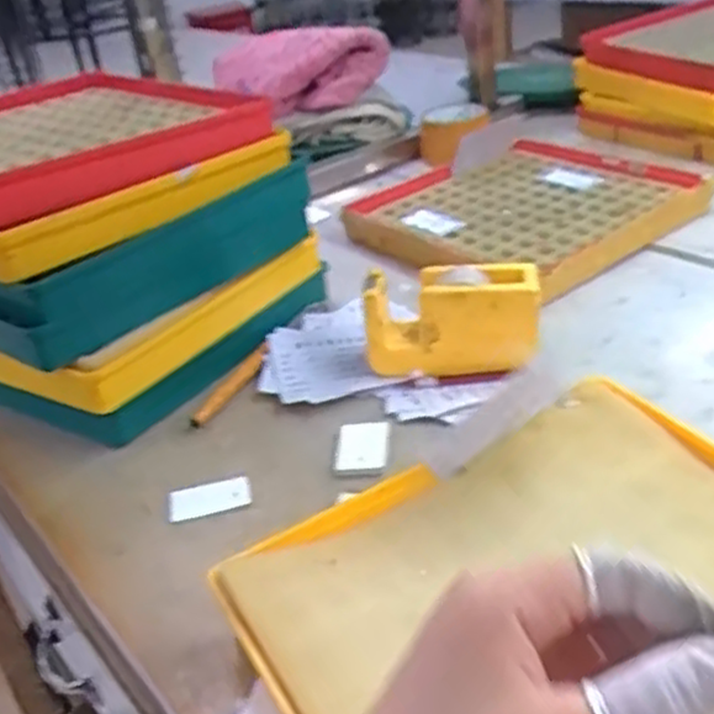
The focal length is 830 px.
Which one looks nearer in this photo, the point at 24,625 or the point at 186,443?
the point at 186,443

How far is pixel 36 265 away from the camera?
554 millimetres

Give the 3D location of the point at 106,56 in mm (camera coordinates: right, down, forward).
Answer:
(-352, -424, 1178)

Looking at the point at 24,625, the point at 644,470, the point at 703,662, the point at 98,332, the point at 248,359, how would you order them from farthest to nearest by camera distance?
the point at 24,625
the point at 248,359
the point at 98,332
the point at 644,470
the point at 703,662

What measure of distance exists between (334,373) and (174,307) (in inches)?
5.17

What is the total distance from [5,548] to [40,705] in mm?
325

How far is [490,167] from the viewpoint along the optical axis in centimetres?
96.7

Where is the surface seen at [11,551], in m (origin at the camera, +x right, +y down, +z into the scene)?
(-0.385, 0.217, 0.943)

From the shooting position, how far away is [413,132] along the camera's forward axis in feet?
3.647

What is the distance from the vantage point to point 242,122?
68.4cm

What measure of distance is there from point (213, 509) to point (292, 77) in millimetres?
752

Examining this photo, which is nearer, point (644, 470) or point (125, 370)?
point (644, 470)

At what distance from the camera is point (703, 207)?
2.659 feet

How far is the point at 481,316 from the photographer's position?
0.613 meters

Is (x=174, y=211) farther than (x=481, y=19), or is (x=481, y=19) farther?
(x=481, y=19)

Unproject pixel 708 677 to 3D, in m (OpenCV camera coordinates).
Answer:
(0.088, 0.080, 0.208)

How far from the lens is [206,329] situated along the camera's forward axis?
64.6cm

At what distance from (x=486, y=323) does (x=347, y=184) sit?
512mm

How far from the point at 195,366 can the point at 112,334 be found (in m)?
0.074

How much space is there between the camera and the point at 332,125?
1086 mm

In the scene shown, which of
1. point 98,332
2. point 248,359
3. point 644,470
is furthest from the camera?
point 248,359

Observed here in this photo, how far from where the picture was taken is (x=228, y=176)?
26.43 inches

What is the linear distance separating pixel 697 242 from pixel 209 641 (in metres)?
0.594
